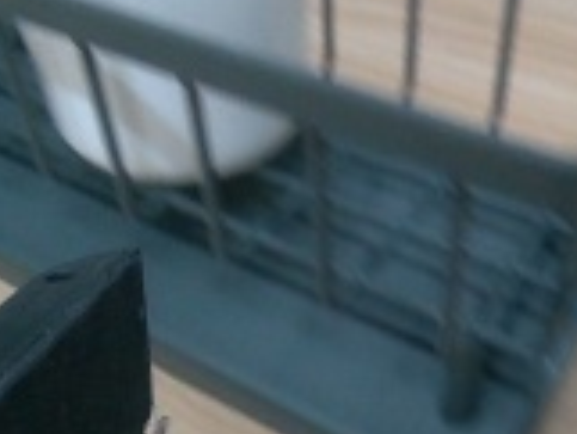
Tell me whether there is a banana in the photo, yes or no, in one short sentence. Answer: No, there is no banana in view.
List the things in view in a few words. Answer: dark slatted rack, white rounded container, gripper finger, tabletop
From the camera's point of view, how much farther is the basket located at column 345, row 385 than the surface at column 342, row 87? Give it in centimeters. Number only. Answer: 6.4
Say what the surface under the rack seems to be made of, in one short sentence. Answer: It seems to be made of light wood.
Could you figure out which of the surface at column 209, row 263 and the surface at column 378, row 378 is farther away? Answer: surface at column 209, row 263
